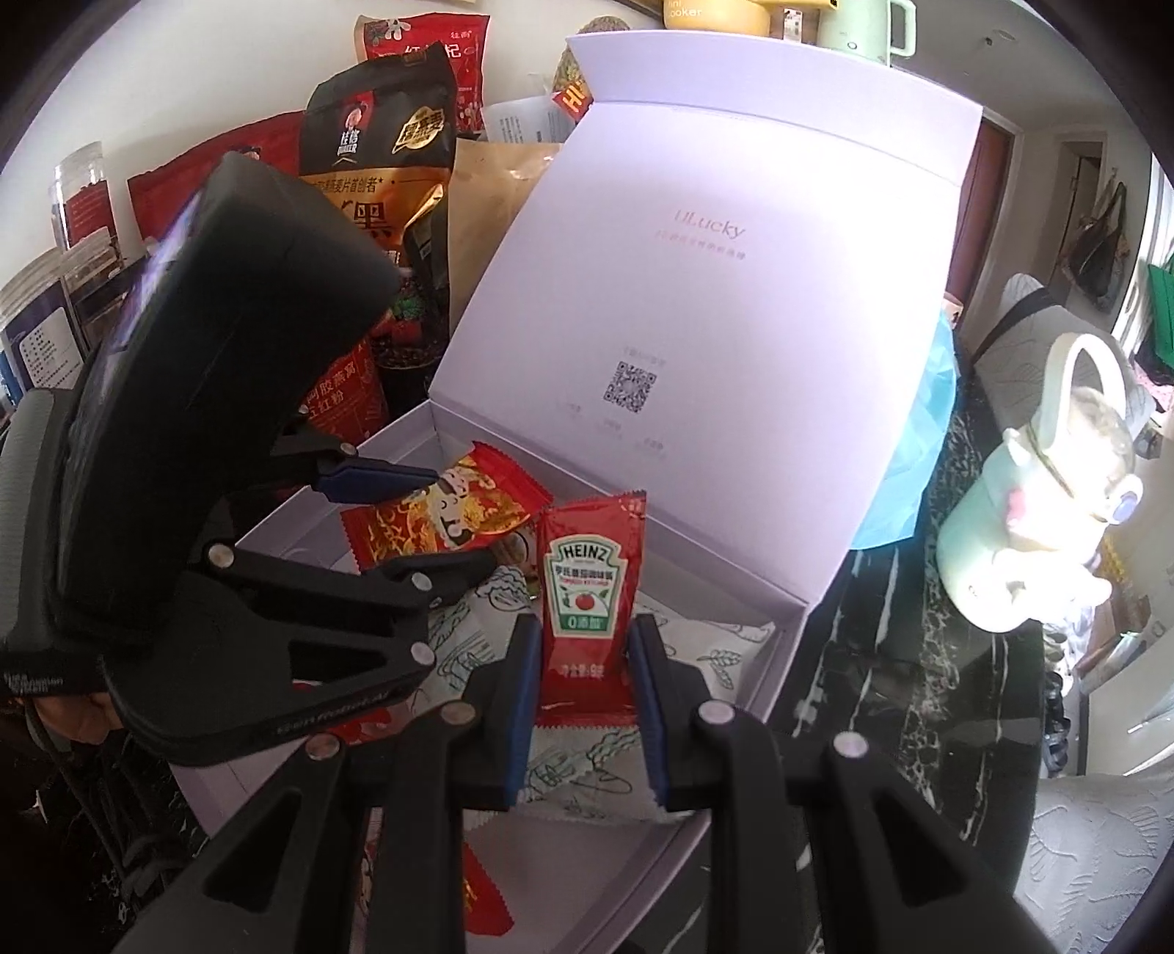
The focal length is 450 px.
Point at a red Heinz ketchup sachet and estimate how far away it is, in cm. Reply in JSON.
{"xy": [588, 541], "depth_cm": 13.7}
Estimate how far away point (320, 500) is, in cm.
20.2
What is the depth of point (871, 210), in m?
0.140
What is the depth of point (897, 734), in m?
0.171
